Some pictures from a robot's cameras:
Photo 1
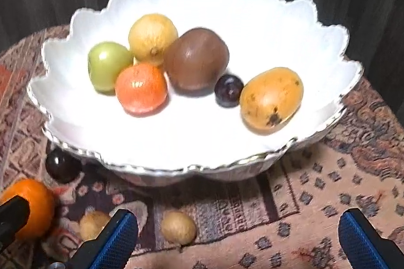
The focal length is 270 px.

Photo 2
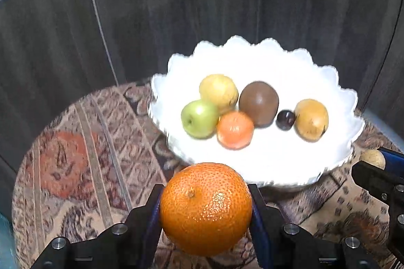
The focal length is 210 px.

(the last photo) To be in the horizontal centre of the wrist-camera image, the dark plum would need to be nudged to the left.
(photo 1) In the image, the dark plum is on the left.
